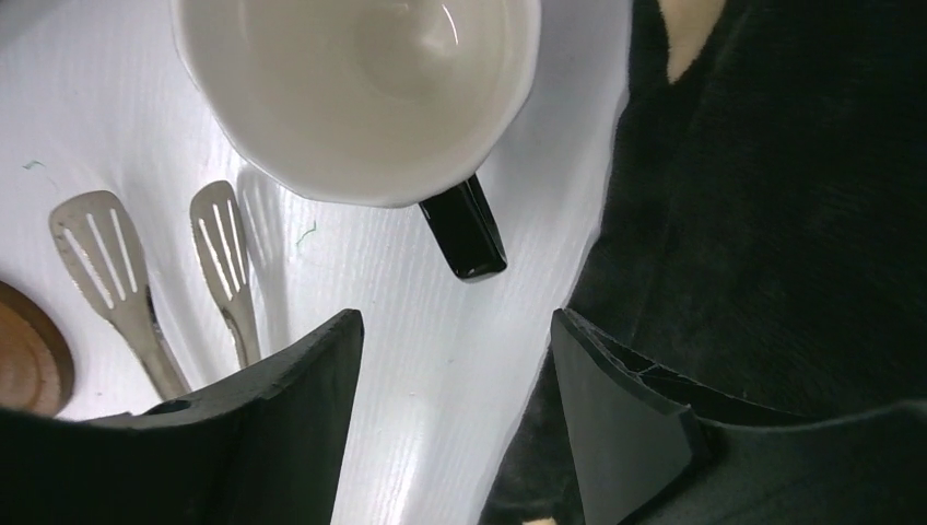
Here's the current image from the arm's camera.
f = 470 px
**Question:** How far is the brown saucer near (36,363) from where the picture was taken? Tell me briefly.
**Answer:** 262 millimeters or so.

